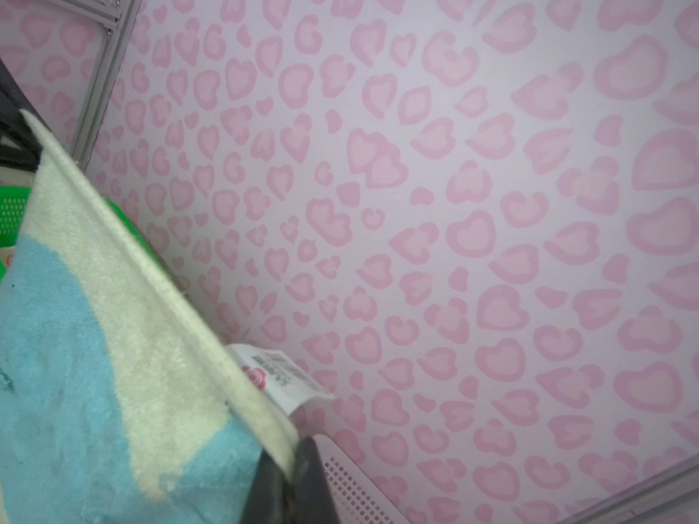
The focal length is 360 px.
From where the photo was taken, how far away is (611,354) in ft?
1.894

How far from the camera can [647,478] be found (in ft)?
1.946

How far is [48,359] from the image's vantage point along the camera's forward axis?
135mm

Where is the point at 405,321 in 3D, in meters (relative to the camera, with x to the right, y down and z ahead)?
(0.092, 0.099, 0.655)

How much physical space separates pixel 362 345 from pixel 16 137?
60.8 cm

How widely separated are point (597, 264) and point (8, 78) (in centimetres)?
65.3

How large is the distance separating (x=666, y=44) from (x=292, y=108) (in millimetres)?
500

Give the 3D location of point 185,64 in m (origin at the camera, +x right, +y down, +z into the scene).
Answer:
(-0.337, -0.381, 0.674)

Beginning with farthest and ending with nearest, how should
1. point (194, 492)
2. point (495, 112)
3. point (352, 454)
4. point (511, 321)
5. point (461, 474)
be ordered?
1. point (352, 454)
2. point (461, 474)
3. point (511, 321)
4. point (495, 112)
5. point (194, 492)

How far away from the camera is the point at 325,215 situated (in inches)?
25.94

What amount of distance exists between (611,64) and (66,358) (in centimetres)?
65.1

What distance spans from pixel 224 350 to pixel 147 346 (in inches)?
1.53

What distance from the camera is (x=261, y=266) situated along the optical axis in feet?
2.354

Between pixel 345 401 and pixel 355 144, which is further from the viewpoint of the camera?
pixel 345 401

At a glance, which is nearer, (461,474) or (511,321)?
(511,321)

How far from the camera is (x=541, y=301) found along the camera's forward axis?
59.0 centimetres

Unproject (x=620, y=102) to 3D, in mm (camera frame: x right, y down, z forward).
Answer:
(339, -193, 523)

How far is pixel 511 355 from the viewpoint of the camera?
0.617m

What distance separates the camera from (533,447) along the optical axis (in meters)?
0.633

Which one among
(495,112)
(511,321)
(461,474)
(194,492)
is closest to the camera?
(194,492)

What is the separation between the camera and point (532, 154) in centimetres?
55.9

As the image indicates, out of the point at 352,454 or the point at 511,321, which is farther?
the point at 352,454

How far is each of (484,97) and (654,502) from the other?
0.578m
